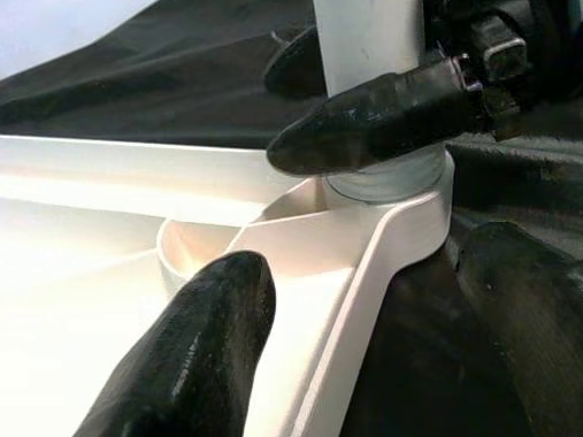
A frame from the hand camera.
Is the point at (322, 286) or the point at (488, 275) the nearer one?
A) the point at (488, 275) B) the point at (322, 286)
A) the point at (488, 275)
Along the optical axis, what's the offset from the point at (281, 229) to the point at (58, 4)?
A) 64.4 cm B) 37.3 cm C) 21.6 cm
B) 37.3 cm
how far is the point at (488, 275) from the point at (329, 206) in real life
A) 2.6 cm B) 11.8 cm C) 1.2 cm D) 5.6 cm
B) 11.8 cm
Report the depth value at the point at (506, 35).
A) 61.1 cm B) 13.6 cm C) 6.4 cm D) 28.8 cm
B) 13.6 cm
